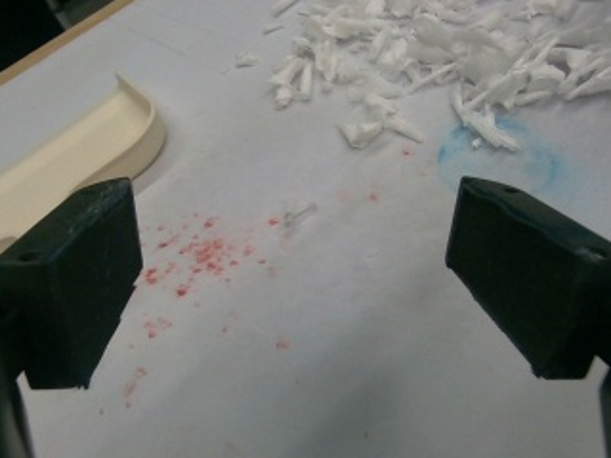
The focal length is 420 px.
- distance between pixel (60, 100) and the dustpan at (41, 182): 10.0 cm
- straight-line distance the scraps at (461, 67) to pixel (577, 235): 16.5 cm
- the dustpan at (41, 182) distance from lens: 24.9 cm
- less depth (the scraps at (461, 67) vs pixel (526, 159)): pixel (526, 159)
